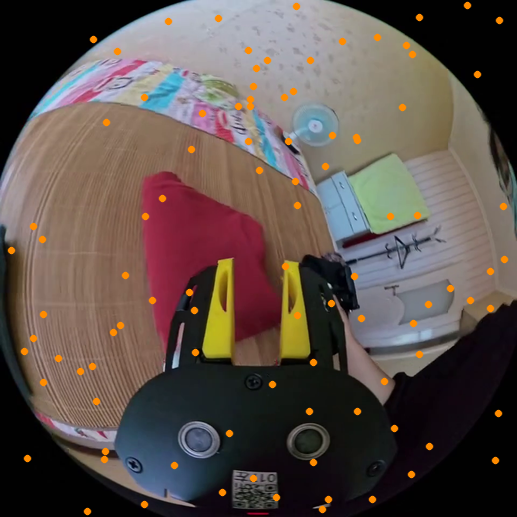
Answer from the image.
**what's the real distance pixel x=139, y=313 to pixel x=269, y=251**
About 37.8 centimetres, straight-line.

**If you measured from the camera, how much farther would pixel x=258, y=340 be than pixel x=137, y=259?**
Approximately 11.5 centimetres.

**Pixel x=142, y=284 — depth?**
Maybe 21.8 centimetres.

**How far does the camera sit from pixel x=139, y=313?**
20.0 centimetres or so.

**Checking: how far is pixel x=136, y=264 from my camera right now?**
Roughly 21.7 centimetres from the viewpoint.

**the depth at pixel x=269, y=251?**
It's about 47.1 centimetres away.

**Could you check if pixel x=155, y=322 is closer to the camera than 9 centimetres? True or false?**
false

